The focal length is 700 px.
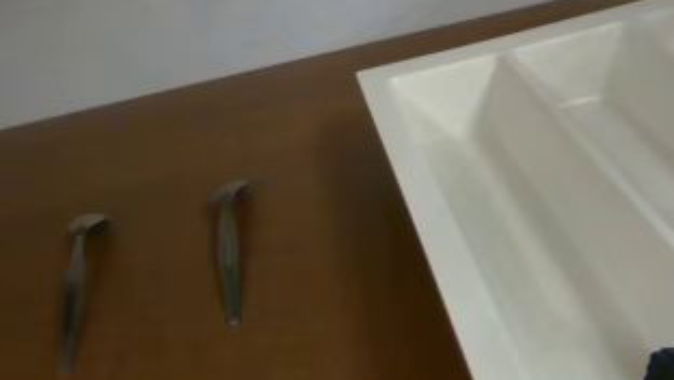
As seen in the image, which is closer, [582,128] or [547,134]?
[547,134]

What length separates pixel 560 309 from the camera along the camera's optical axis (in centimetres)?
33.0

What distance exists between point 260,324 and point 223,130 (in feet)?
0.722

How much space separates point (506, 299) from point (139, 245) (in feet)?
0.734

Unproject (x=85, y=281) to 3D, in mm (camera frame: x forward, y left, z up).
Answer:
(417, 150, -54)

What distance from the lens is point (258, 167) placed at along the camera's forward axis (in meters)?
0.484

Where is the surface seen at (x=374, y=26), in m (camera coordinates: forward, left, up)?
(0.622, -0.033, 0.146)

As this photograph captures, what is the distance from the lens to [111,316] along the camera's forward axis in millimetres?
385

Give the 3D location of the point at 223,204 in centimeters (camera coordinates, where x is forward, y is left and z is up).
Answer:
(45.2, 7.3, -0.9)

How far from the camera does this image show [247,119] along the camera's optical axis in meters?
0.544

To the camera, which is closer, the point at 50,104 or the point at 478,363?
the point at 478,363

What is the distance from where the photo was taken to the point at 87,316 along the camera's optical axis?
389 mm

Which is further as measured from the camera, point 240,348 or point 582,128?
point 582,128

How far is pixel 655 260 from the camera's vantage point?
0.293 metres

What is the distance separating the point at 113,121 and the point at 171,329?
0.287 m

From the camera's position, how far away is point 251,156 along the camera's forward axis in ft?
1.631

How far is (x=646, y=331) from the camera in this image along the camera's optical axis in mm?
305

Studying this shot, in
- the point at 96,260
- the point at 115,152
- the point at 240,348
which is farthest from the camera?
the point at 115,152

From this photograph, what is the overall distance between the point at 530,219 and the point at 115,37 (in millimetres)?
403

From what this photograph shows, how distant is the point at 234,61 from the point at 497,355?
449mm

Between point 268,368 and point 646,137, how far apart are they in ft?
0.872

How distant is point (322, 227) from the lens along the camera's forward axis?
0.411 m

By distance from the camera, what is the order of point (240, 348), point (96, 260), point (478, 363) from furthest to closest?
1. point (96, 260)
2. point (240, 348)
3. point (478, 363)
